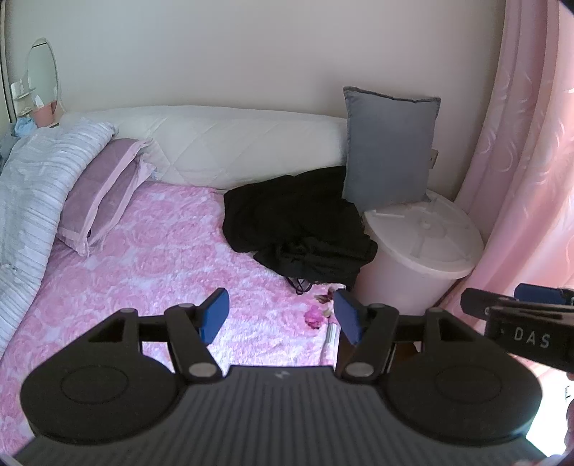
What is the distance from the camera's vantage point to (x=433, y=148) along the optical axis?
3.065 feet

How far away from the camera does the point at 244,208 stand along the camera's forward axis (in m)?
0.816

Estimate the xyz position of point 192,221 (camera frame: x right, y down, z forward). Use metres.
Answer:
(-0.285, -0.022, 0.829)

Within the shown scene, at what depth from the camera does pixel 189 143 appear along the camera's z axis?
89.8 cm

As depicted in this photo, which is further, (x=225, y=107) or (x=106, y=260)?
(x=225, y=107)

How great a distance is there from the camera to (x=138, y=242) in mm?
743

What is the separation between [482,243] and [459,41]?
76.3cm

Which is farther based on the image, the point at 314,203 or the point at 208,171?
the point at 208,171

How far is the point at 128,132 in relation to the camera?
2.825ft

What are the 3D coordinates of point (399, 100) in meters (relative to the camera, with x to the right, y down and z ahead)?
(0.383, -0.416, 0.734)

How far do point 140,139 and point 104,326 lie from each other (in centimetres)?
100.1

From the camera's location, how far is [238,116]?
0.873 meters

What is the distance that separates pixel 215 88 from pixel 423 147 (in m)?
0.826

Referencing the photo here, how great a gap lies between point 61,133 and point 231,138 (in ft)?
2.218

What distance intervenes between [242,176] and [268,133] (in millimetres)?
174

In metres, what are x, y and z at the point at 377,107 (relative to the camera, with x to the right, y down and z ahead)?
(0.294, -0.371, 0.719)

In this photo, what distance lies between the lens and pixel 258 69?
874 mm

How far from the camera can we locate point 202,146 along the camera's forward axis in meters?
0.895

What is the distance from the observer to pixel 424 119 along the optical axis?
78.8 centimetres

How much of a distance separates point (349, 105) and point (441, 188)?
62.9 centimetres
